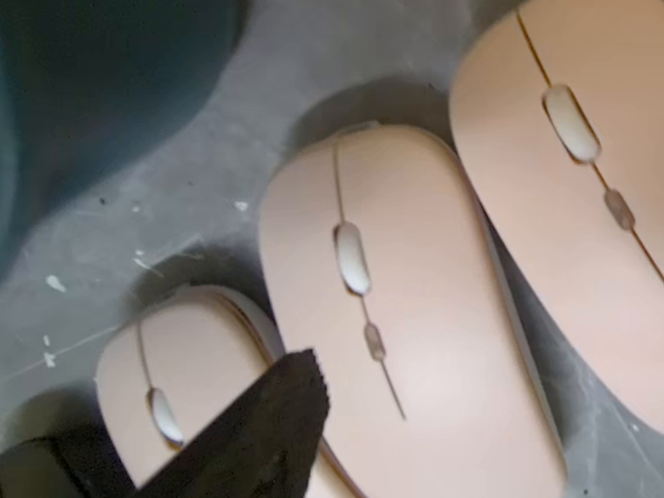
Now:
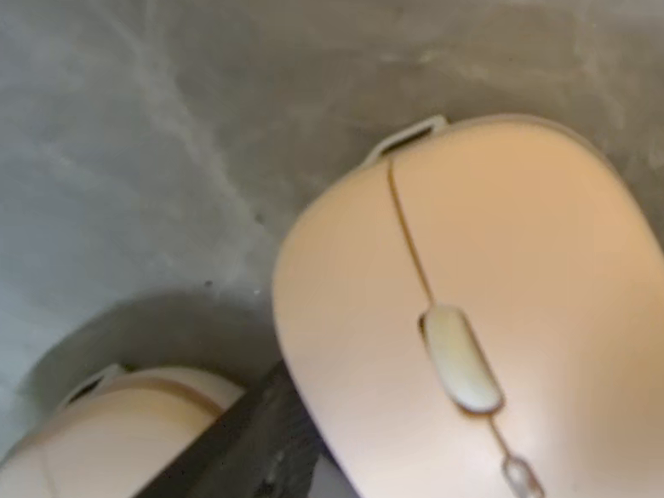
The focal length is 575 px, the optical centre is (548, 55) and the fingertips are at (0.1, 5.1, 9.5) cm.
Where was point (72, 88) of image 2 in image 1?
out of view
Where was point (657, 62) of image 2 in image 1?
out of view
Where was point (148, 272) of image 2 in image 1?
[392, 67]
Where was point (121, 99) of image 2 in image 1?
out of view
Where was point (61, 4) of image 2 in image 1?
out of view
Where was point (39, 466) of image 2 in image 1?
[331, 158]
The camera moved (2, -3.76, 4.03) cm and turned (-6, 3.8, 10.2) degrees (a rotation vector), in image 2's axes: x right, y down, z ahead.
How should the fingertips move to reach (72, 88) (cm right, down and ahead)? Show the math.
Same point in image 1: out of view, so can't triangulate
Estimated depth ≈ 8.3 cm
Right of the camera = (x - centre x) · depth / focal length = (72 - 548) · 8.3 / 575 = -6.9 cm
Down from the camera = (y - centre y) · depth / focal length = (88 - 55) · 8.3 / 575 = 0.5 cm
From the fingertips = (right, down, depth) - fingertips = (-6.9, 0.5, 8.3) - (0.1, 5.1, 9.5) = (-7.0, -4.6, -1.2) cm
Would the fingertips close on that exact spot? no
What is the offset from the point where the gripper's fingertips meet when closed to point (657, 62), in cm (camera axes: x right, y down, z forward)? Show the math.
Same point in image 1: out of view, so can't triangulate
Estimated depth ≈ 8.2 cm
Right of the camera = (x - centre x) · depth / focal length = (657 - 548) · 8.2 / 575 = 1.6 cm
Down from the camera = (y - centre y) · depth / focal length = (62 - 55) · 8.2 / 575 = 0.1 cm
From the fingertips = (right, down, depth) - fingertips = (1.6, 0.1, 8.2) - (0.1, 5.1, 9.5) = (1.5, -5.0, -1.3) cm
Would the fingertips close on that exact spot? no
